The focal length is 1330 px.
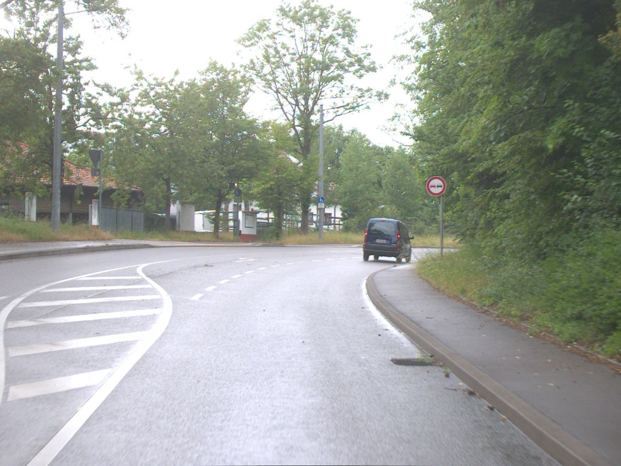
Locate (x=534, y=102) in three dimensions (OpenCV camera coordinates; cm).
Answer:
(331, -192, 1967)

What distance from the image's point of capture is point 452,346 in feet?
48.4

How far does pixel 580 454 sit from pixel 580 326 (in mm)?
7023

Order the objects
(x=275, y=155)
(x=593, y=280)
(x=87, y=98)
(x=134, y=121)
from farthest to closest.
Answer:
(x=275, y=155) > (x=134, y=121) > (x=87, y=98) > (x=593, y=280)

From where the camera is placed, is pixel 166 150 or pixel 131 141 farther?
pixel 166 150

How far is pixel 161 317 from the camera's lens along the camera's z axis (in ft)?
61.4

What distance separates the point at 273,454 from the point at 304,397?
2.70 metres

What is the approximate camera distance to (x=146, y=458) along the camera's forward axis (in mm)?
8282

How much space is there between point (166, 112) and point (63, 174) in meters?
10.4

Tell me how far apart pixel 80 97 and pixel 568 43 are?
36507mm

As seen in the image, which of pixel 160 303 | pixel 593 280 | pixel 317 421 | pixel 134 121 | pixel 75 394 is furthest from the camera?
pixel 134 121

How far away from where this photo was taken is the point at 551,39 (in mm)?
16484

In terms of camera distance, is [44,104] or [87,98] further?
[87,98]

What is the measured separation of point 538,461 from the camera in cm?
831

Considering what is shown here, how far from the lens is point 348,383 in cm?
1222

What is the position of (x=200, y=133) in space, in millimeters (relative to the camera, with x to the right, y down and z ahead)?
(-5342, -4768, 64337)

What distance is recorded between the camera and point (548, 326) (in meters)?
16.1

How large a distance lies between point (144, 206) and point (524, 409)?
63.2 meters

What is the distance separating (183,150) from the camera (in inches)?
2458

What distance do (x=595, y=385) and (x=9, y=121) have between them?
3740 cm

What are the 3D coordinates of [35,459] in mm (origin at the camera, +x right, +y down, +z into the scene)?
(-1674, 1372, 8099)

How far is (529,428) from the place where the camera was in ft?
31.0

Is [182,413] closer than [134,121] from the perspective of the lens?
Yes
